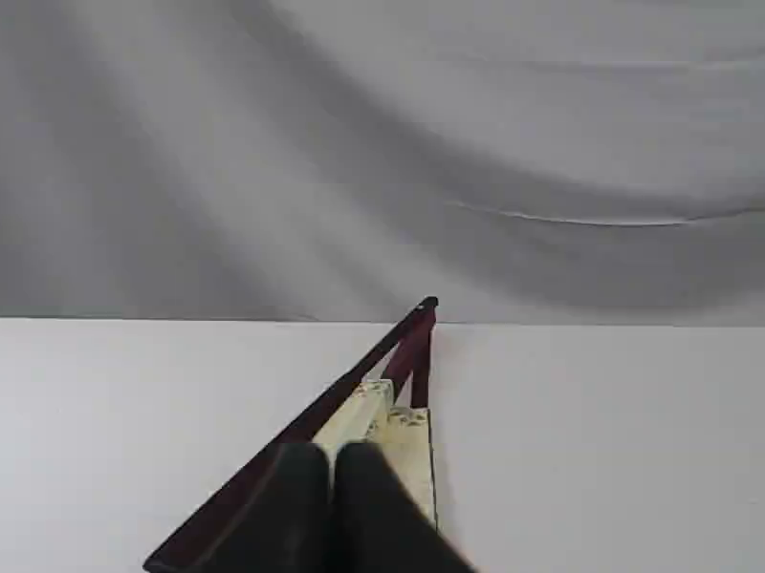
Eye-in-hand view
### how far is the fan at column 393, row 419 in front of gripper along the direction its pointing
39.4 cm

### Lateral shift needed to align the end effector with the fan at column 393, row 419?
Right: 4.4 cm

